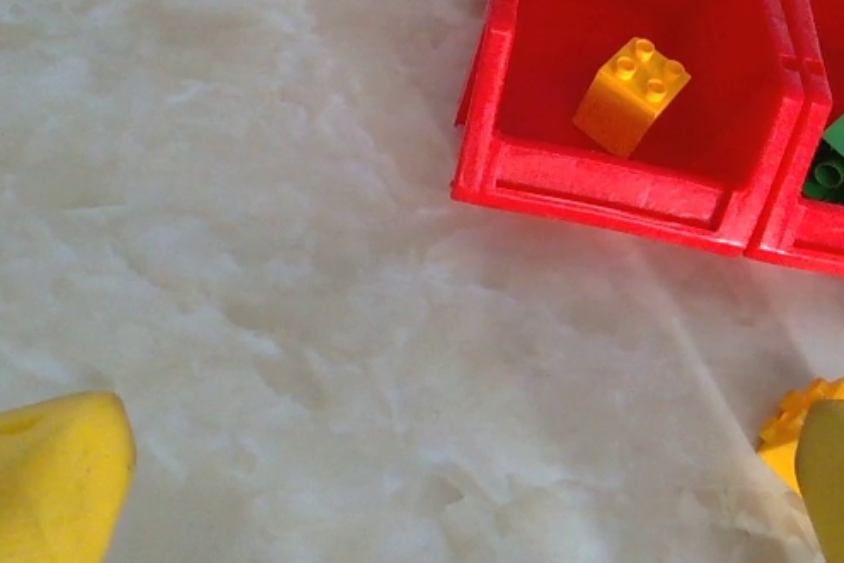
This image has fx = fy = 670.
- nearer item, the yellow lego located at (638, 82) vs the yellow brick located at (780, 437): yellow brick
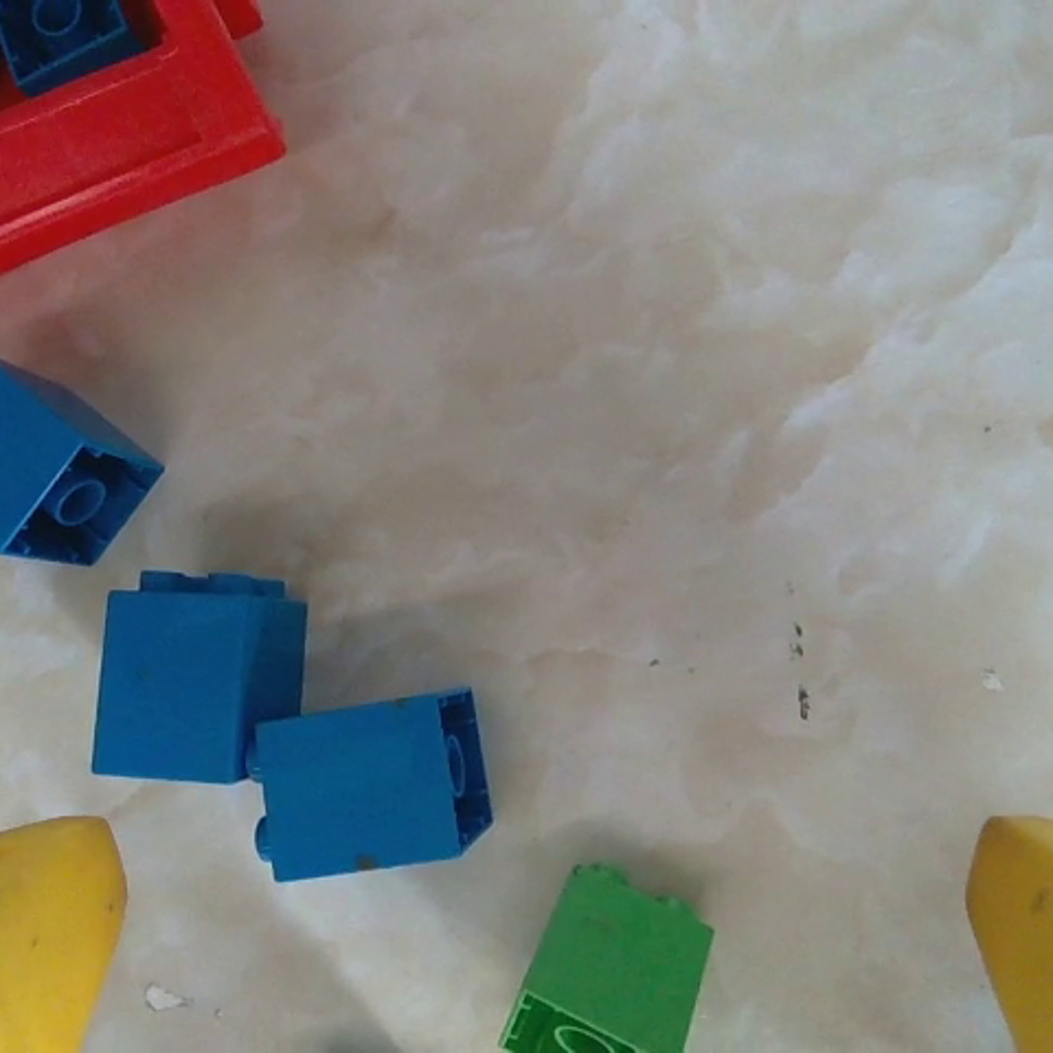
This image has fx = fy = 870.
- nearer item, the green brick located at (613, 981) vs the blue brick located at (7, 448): green brick
